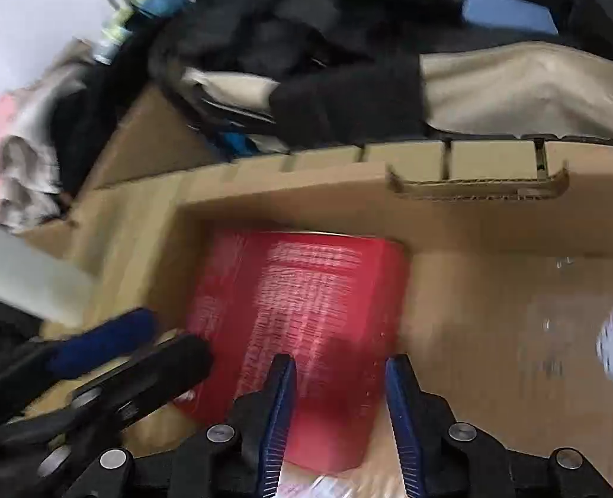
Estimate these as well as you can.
1. Out of point (266, 326) and point (210, 51), which is closer in?
Point (266, 326).
2. Which one is farther, camera-wise: point (105, 392) or point (301, 64)?
Point (301, 64).
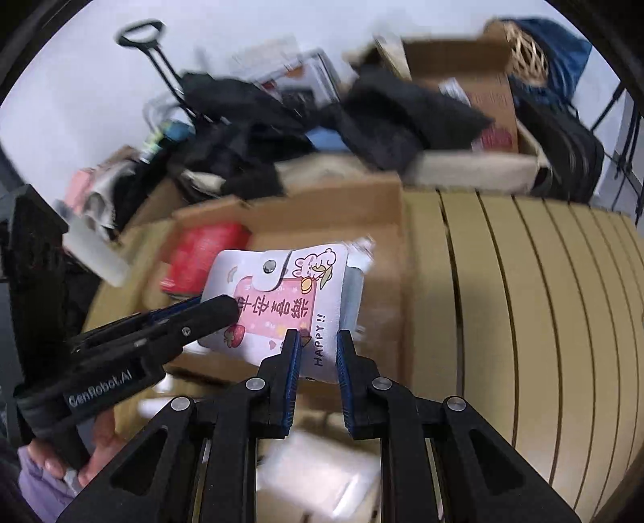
3. Out of point (246, 442) and point (496, 314), which is closer in?
Point (246, 442).
4. Which one is farther, camera-wise: point (496, 199) or point (302, 120)?
Point (302, 120).
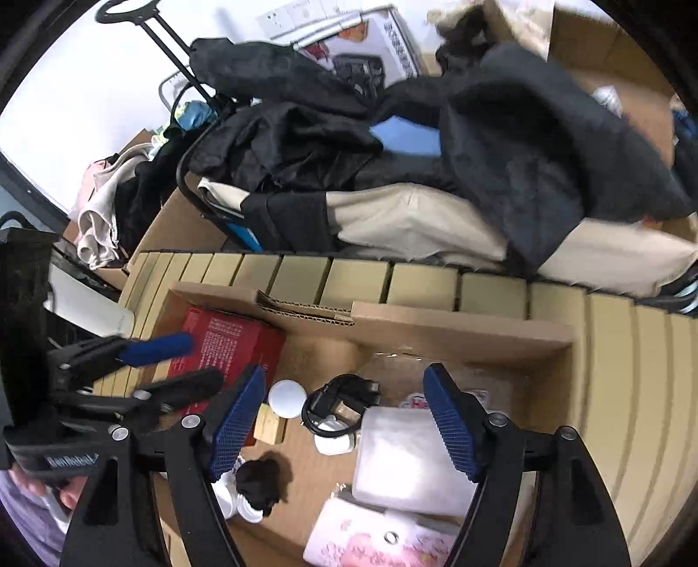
5. Out of point (470, 165) and point (155, 165), which is closer in?
Point (470, 165).
6. Which one is farther, camera-wise: point (378, 325) or point (220, 152)?
Point (220, 152).
